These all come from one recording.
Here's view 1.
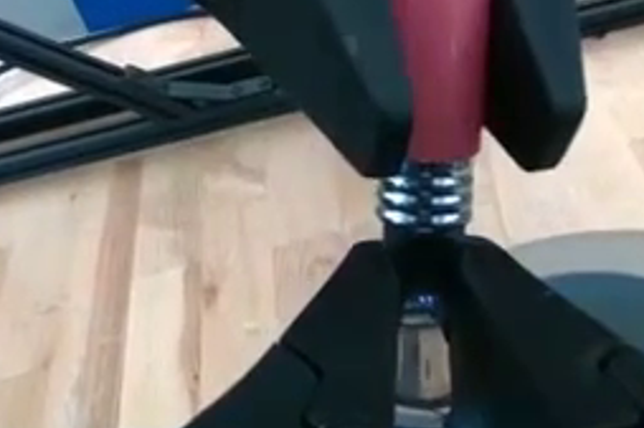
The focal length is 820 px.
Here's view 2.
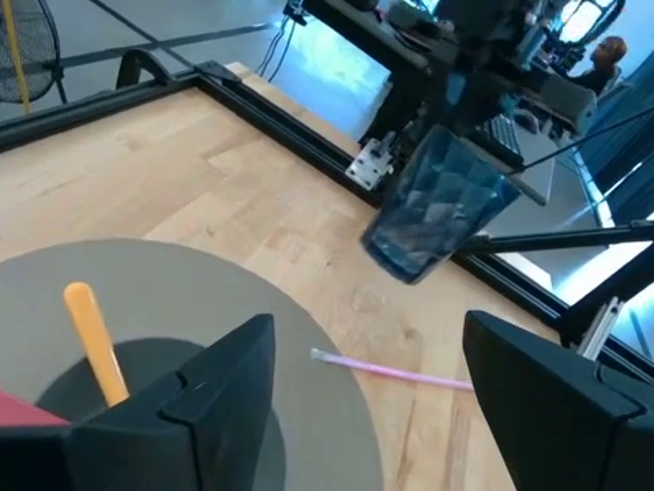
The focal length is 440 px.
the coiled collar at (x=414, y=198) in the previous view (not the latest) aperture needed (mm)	11
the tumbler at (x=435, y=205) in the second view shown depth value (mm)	353
